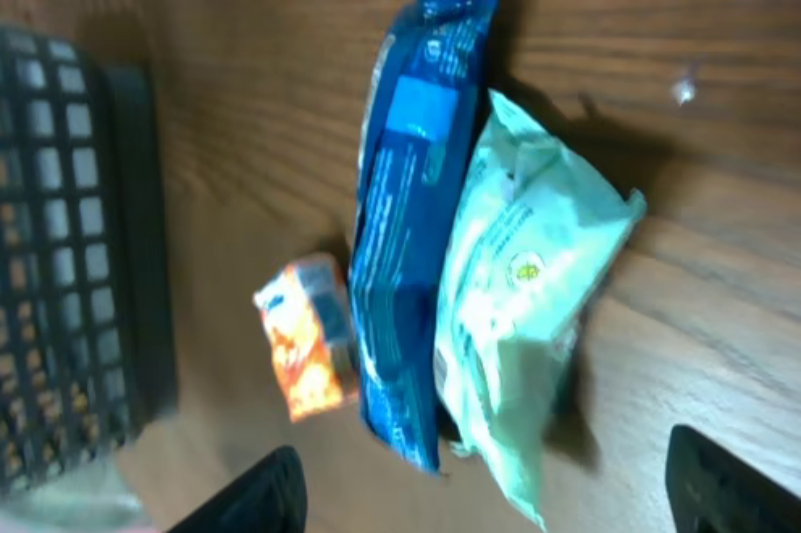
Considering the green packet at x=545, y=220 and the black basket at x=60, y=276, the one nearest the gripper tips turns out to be the green packet.
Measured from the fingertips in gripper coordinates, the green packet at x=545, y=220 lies 0.8 inches right, 1.2 inches up and 2.5 inches forward.
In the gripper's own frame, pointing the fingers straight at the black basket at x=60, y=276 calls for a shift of 12.1 inches left and 3.2 inches down.
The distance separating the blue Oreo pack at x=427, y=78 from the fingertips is 4.8 inches.
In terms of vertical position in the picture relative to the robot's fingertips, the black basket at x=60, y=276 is further up.
